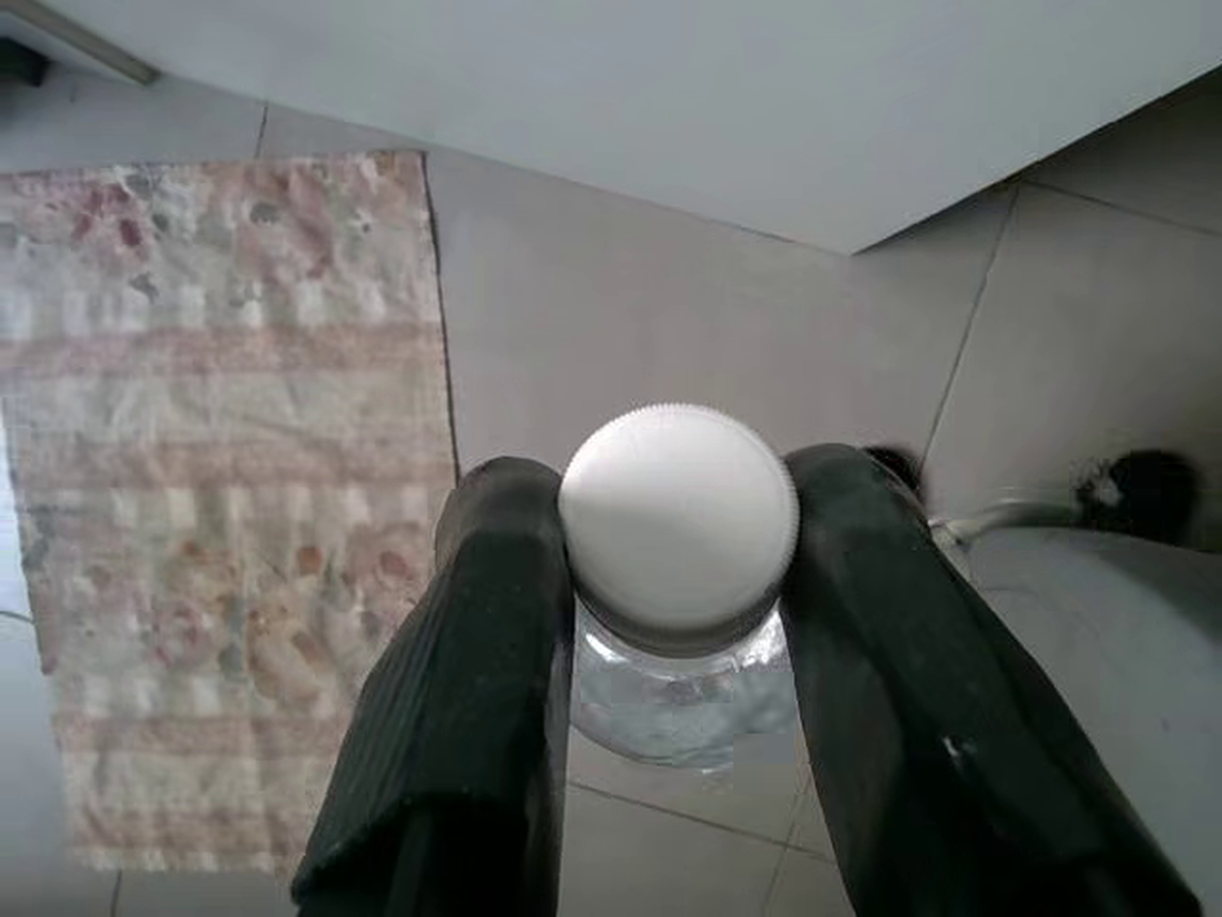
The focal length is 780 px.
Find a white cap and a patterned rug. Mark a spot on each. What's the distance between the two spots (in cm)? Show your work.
White cap: at (676, 497), depth ≈ 8.3 cm
Patterned rug: at (226, 415), depth ≈ 68.1 cm
Difference in the image plane ≈ 35.3 cm
Depth difference = 68.1 − 8.3 = 59.8 cm
Distance = √(difference in the image plane² + depth difference²) = √(35.3² + 59.8²) = 69.4 cm
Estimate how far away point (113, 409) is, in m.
0.689
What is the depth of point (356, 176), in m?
0.644
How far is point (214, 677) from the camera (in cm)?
71.2
